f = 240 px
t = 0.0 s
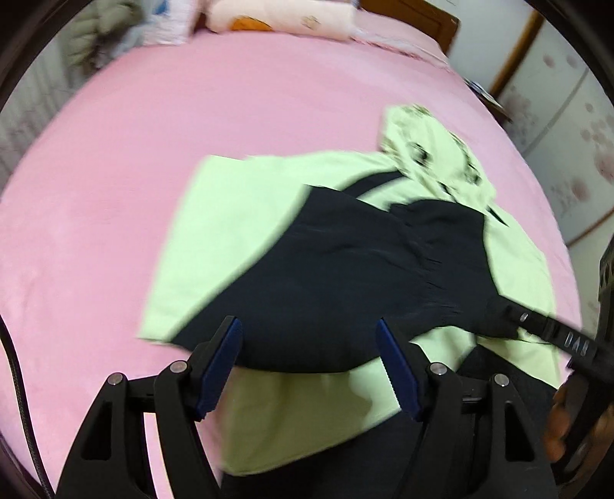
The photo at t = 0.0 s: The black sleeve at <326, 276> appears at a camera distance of 213 mm.
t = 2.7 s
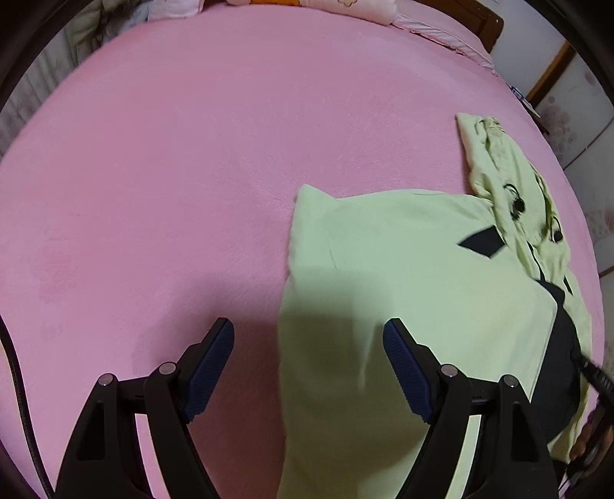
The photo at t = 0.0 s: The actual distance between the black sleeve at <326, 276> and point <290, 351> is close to 75 mm.
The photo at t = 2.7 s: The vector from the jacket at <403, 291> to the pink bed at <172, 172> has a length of 197 mm.
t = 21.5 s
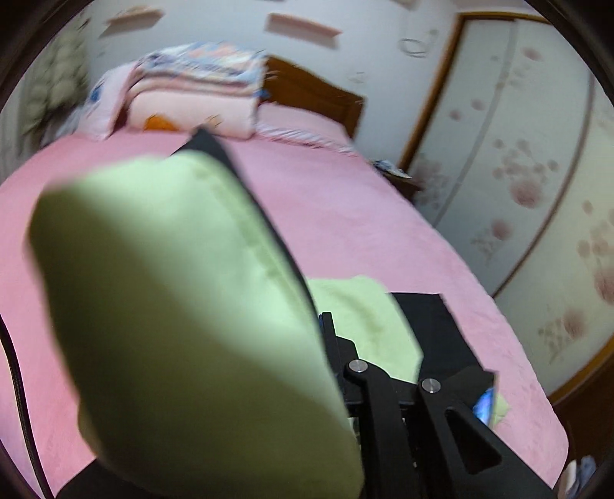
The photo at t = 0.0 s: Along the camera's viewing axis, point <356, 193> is 279 mm out.
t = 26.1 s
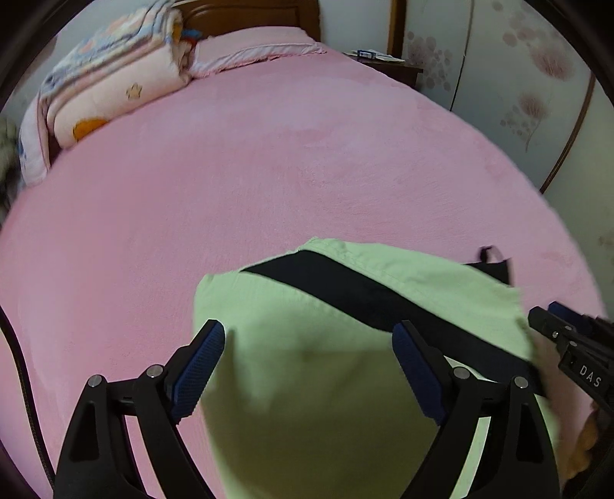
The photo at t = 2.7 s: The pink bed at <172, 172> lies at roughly 161 mm from the camera.
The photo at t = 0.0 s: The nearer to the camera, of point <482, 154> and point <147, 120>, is point <147, 120>.
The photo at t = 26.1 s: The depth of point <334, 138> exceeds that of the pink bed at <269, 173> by 44 mm.
